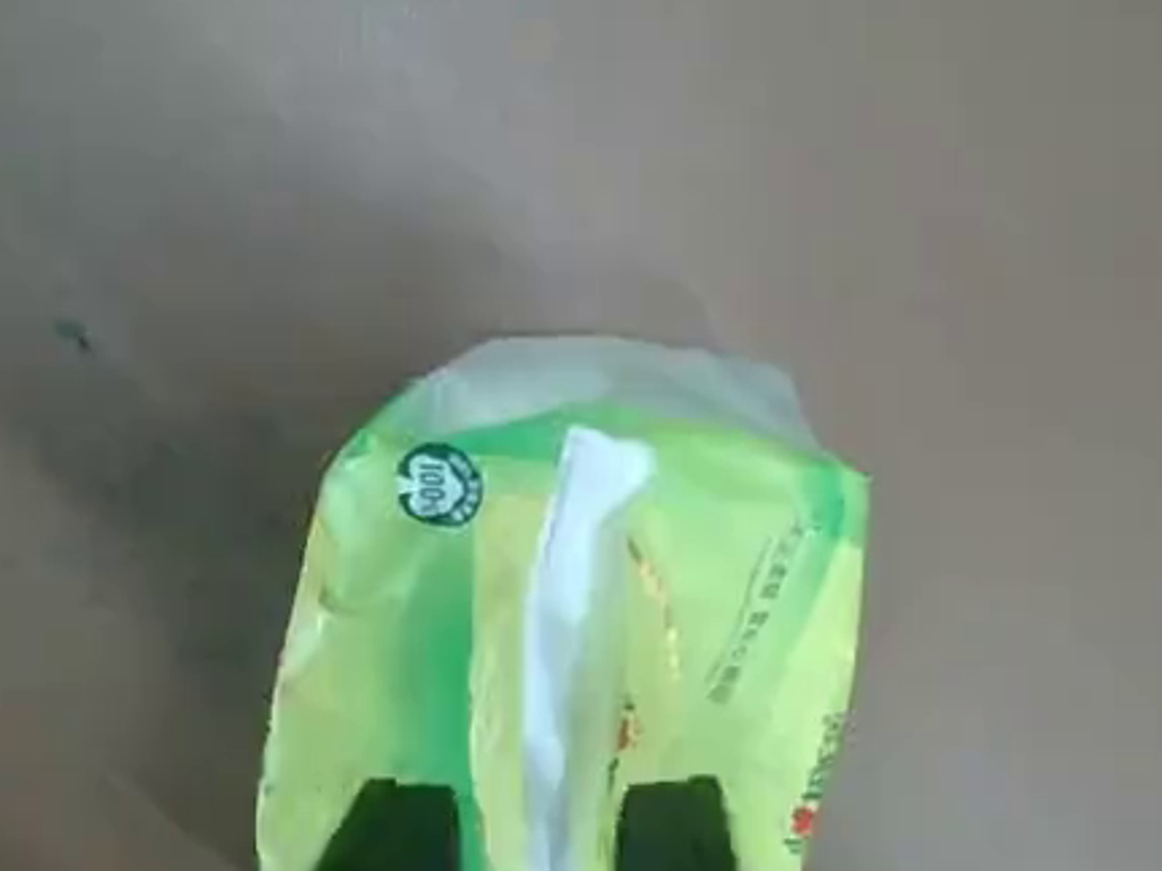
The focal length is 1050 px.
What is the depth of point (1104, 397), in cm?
25.1
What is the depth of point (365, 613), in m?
0.189
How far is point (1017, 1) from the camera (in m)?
0.224
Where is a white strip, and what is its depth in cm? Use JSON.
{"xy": [605, 467], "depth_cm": 16.5}
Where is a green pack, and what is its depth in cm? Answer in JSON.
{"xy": [586, 562], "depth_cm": 17.0}
